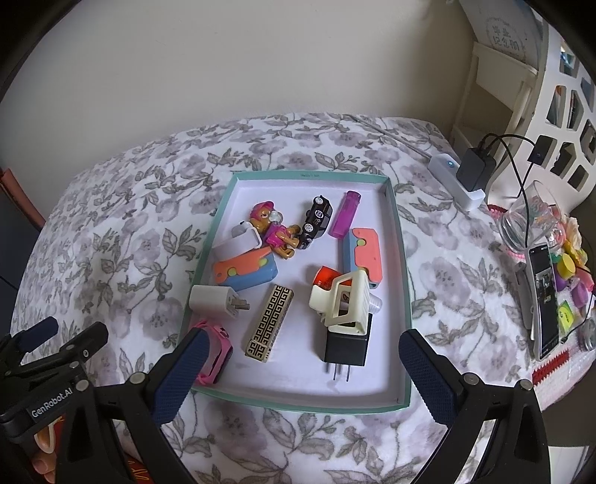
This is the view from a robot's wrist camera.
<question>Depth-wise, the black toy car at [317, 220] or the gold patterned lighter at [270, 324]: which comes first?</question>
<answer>the gold patterned lighter</answer>
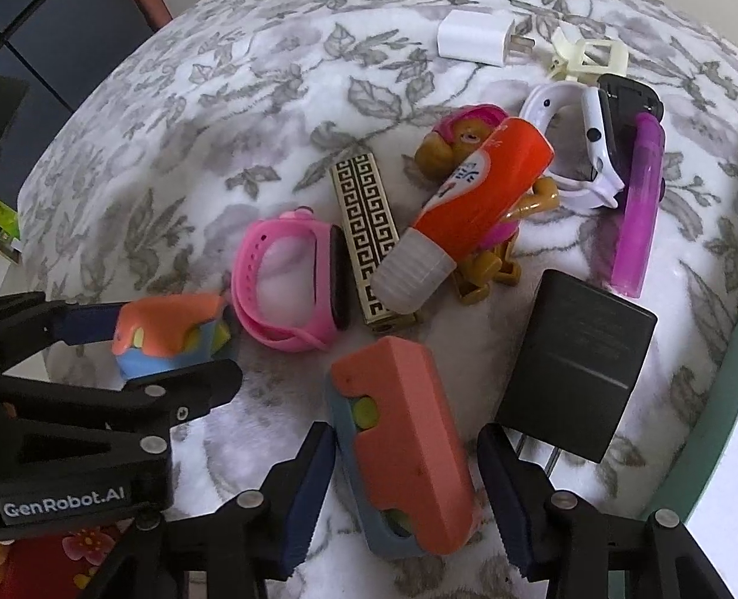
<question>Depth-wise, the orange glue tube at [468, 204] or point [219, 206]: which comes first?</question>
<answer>the orange glue tube at [468, 204]</answer>
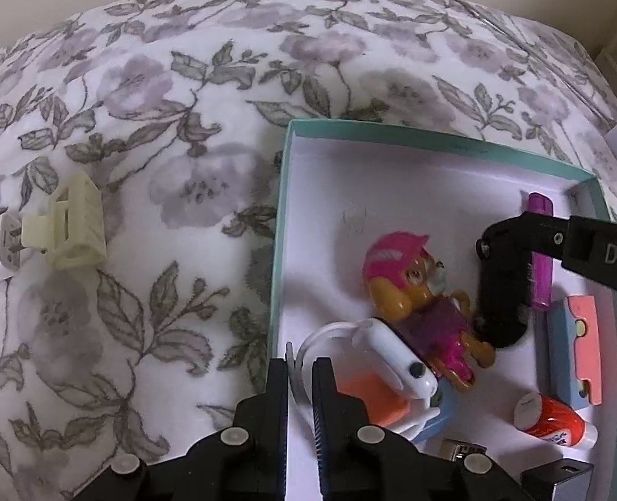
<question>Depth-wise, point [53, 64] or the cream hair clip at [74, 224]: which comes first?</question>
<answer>the cream hair clip at [74, 224]</answer>
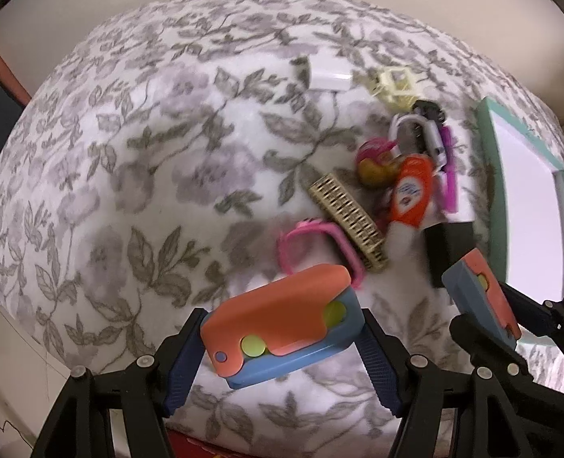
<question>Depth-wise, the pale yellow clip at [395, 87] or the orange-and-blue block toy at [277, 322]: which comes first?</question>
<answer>the orange-and-blue block toy</answer>
